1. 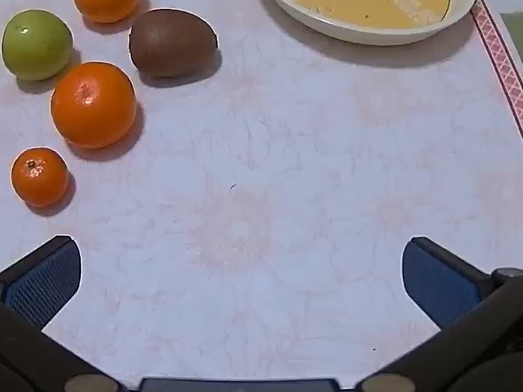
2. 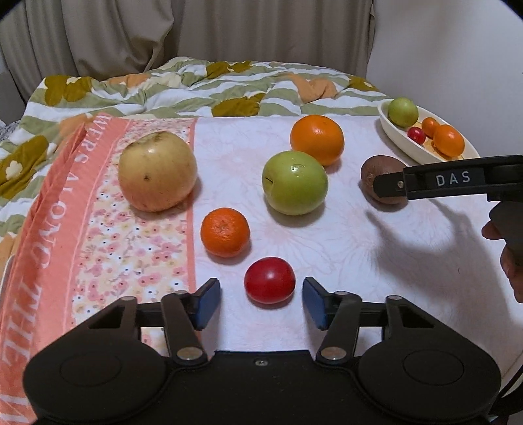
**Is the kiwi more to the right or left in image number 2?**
right

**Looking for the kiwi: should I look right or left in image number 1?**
left

